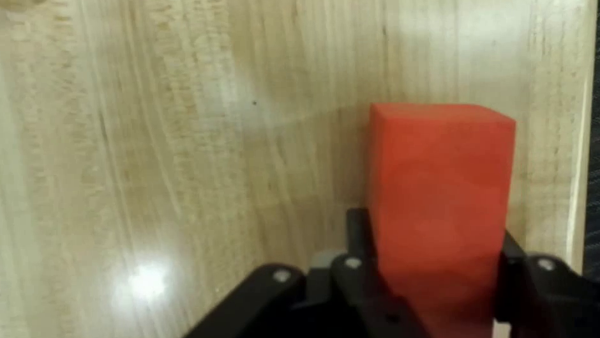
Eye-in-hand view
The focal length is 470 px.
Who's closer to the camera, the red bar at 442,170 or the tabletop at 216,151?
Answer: That's the red bar.
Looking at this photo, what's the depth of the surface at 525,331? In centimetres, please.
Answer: It's 11.7 centimetres away.
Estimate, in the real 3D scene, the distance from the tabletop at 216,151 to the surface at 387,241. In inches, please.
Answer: Close to 3.0 inches.
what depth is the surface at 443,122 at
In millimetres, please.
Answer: The camera is 128 millimetres from the surface at 443,122.
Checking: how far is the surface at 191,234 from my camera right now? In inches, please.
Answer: It's 7.2 inches away.
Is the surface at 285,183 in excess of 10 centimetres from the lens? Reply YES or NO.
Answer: YES
